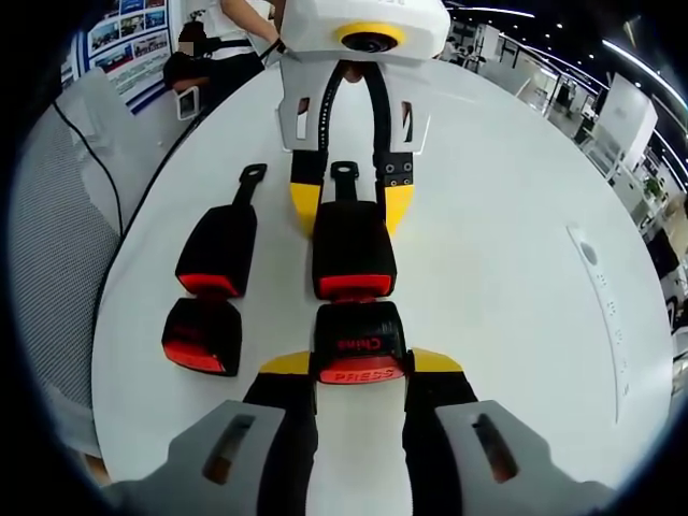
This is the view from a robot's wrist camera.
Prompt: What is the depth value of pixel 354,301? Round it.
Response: The range from the camera to pixel 354,301 is 14 centimeters.

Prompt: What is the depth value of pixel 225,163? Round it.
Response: The range from the camera to pixel 225,163 is 25 centimeters.

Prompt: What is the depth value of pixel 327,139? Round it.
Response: The range from the camera to pixel 327,139 is 13 centimeters.

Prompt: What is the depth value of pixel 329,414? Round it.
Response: The range from the camera to pixel 329,414 is 11 centimeters.

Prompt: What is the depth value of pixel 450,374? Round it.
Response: The range from the camera to pixel 450,374 is 8 centimeters.

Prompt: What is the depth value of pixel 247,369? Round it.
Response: The range from the camera to pixel 247,369 is 12 centimeters.

